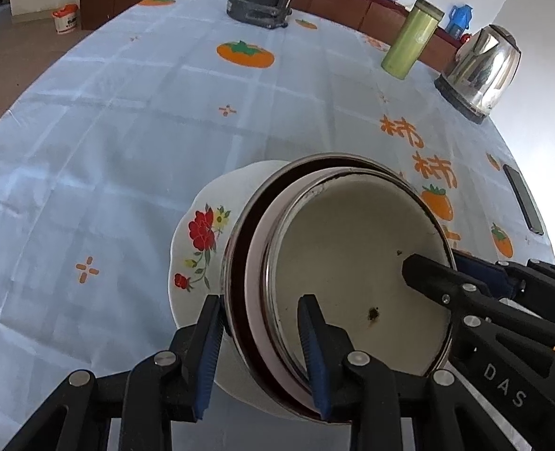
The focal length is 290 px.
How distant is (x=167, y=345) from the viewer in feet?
0.550

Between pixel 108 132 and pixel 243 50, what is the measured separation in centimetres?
26.0

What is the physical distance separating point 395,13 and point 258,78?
2072 mm

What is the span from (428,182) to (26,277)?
1.436 ft

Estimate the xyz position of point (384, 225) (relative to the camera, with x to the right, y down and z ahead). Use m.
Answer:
(0.058, 0.000, 0.150)

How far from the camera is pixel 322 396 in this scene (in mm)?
68

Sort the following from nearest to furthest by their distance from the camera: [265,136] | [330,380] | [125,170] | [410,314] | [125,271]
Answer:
[330,380], [410,314], [125,271], [125,170], [265,136]

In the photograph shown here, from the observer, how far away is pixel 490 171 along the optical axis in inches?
17.24

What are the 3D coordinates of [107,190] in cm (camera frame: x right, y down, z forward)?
(-14.2, -3.0, 21.1)

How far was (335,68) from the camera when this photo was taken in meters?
0.437

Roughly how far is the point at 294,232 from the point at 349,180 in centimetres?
3.5

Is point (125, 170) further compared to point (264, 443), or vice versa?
point (125, 170)

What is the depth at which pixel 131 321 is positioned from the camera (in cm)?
16.8

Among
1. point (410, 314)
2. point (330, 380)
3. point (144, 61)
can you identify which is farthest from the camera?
point (144, 61)

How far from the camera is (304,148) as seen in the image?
298 mm

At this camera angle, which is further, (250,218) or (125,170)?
(125,170)

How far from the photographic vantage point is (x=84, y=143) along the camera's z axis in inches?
8.97

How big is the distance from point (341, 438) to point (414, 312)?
0.109 m

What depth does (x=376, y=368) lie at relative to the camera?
70mm

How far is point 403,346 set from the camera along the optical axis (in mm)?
136

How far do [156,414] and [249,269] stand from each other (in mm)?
58

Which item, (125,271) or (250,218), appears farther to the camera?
(125,271)

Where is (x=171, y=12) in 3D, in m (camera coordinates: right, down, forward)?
(-0.202, -0.427, 0.433)
